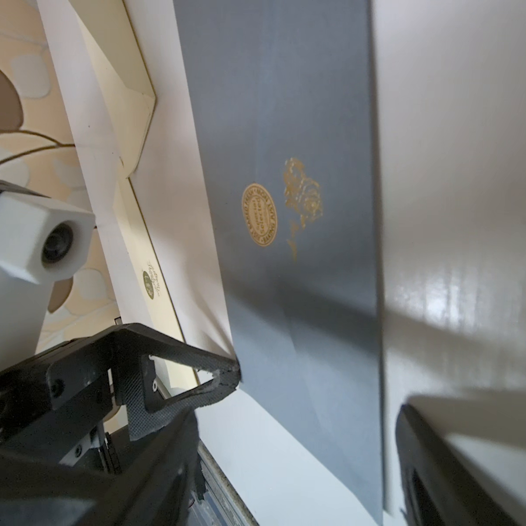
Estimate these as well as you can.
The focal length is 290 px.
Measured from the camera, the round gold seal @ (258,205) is 5.1 in away.
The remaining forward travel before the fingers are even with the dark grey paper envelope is 2.2 in.
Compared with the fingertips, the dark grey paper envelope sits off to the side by 0.3 in left.
